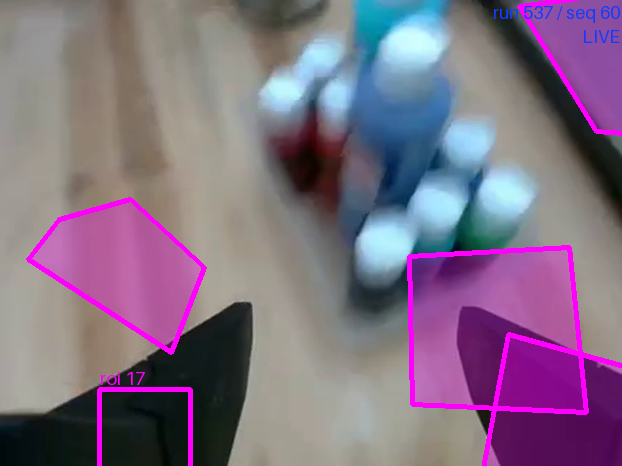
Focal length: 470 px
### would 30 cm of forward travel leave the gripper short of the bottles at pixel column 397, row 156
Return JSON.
{"value": false}

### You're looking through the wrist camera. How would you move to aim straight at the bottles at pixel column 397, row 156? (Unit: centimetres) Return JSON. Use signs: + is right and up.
{"right_cm": 2.9, "up_cm": 1.7}

